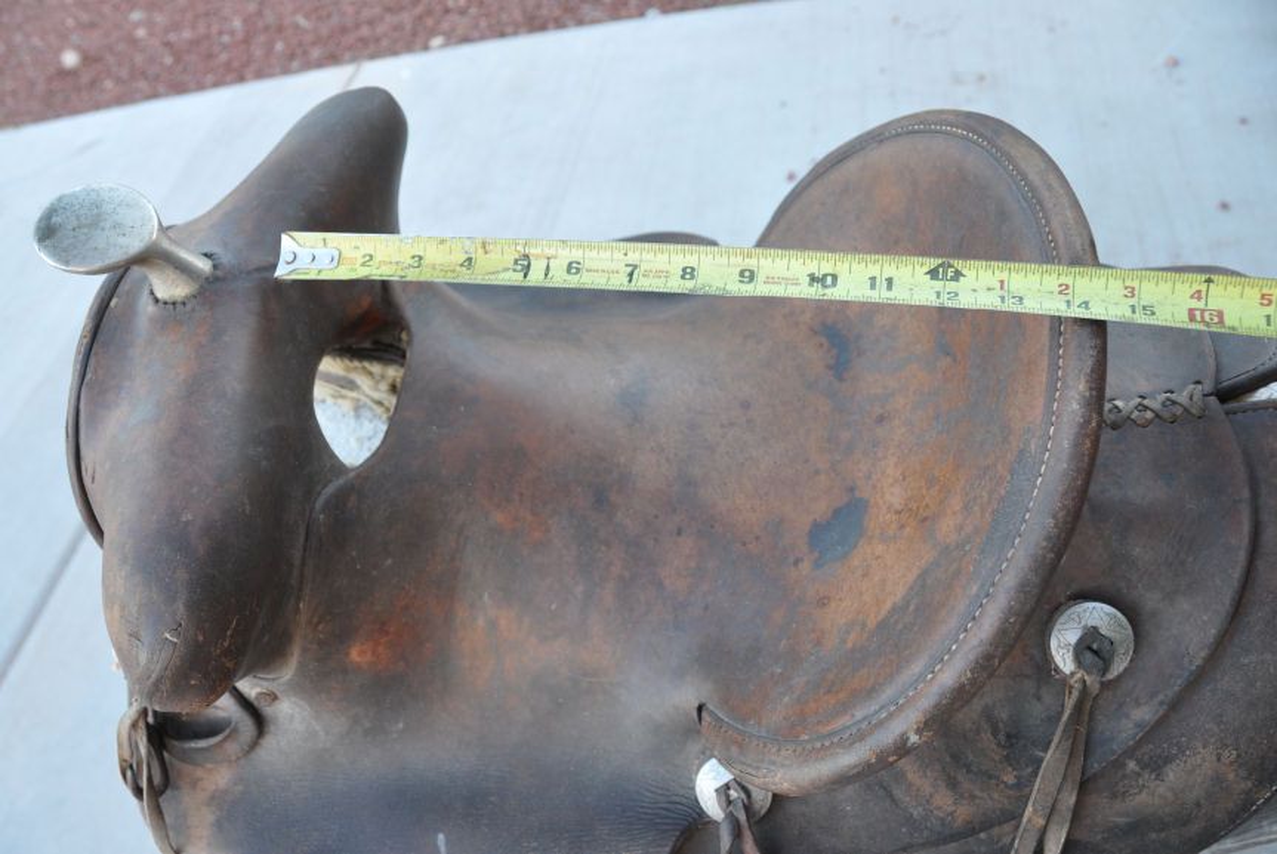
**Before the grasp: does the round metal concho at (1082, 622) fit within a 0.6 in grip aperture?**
no

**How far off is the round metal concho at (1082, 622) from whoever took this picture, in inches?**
about 28.3 in

